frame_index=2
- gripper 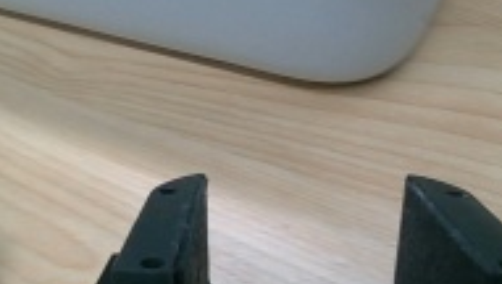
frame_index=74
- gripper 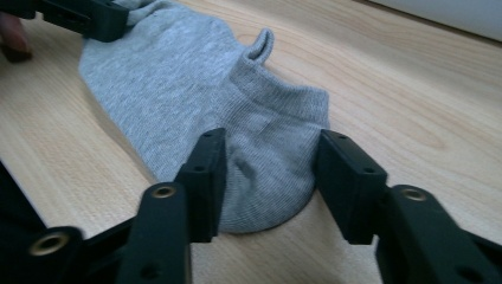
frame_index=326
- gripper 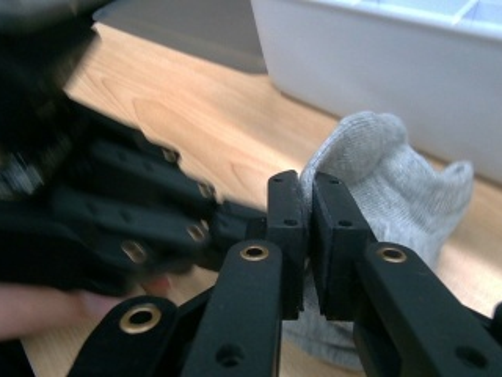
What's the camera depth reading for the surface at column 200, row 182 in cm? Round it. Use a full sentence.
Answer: Seen from the camera, the surface at column 200, row 182 lies at a depth of 15 centimetres.
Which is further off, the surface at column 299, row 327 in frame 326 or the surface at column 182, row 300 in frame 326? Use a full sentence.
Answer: From the camera's viewpoint, the farther of the surface at column 299, row 327 in frame 326 and the surface at column 182, row 300 in frame 326 is the surface at column 182, row 300 in frame 326.
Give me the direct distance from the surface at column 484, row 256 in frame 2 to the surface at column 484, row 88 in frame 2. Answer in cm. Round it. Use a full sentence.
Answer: The direct distance between the surface at column 484, row 256 in frame 2 and the surface at column 484, row 88 in frame 2 works out to 12 centimetres.
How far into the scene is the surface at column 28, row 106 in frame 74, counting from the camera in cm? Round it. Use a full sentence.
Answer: The surface at column 28, row 106 in frame 74 lies at roughly 14 centimetres from the camera.
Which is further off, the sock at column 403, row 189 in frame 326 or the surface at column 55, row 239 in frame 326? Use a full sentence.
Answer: Depth comparison of the sock at column 403, row 189 in frame 326 and the surface at column 55, row 239 in frame 326: the farther is the sock at column 403, row 189 in frame 326.
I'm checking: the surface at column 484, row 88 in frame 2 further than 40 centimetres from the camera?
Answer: no
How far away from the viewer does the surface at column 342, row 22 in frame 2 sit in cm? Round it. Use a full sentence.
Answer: The surface at column 342, row 22 in frame 2 is at a depth of 16 centimetres.
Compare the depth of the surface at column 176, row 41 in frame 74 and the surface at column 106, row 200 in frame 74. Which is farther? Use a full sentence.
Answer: Out of the surface at column 176, row 41 in frame 74 and the surface at column 106, row 200 in frame 74, the one further from the camera is the surface at column 176, row 41 in frame 74.
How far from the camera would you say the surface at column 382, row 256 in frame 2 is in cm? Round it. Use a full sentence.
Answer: The camera is separated from the surface at column 382, row 256 in frame 2 by 14 centimetres.
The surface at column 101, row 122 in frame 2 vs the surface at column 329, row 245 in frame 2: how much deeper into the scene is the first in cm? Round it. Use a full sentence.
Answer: Seen from the camera, the surface at column 101, row 122 in frame 2 lies further off than the surface at column 329, row 245 in frame 2 by about 4 centimetres.
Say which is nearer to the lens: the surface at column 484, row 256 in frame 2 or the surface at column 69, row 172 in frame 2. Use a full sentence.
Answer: Comparing how far the surface at column 484, row 256 in frame 2 and the surface at column 69, row 172 in frame 2 are from the camera, the nearer is the surface at column 484, row 256 in frame 2.
